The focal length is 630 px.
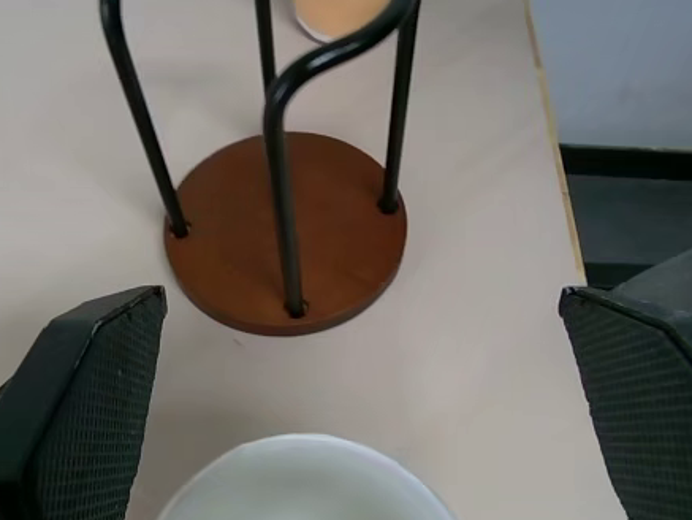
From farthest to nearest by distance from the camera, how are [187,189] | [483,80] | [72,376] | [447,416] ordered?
1. [483,80]
2. [187,189]
3. [447,416]
4. [72,376]

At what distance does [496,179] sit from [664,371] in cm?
23.1

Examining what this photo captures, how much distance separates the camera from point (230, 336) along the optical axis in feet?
0.825

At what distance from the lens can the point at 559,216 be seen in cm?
29.1

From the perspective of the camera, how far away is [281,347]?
25.0 centimetres

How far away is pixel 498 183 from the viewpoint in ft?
0.985

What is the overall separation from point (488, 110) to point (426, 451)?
7.12 inches

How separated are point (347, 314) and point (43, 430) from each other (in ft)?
0.642

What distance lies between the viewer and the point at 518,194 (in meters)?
0.297

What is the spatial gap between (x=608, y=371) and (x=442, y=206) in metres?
0.203

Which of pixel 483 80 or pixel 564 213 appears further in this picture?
pixel 483 80

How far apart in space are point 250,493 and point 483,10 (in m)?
0.315

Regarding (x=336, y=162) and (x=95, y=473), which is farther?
(x=336, y=162)

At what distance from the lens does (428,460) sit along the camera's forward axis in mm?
229

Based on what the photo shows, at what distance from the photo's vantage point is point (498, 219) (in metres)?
0.288

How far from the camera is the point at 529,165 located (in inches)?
12.10

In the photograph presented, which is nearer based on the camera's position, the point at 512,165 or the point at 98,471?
the point at 98,471

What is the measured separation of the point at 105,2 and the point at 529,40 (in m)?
0.256

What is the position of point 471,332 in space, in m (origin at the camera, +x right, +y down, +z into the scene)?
(0.050, 0.029, 0.257)

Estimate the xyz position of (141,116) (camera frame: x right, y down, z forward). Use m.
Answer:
(-0.070, -0.049, 0.209)

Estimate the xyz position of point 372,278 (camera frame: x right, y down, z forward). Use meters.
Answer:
(0.011, 0.008, 0.258)

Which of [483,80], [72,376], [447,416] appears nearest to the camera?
[72,376]

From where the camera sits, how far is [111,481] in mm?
76
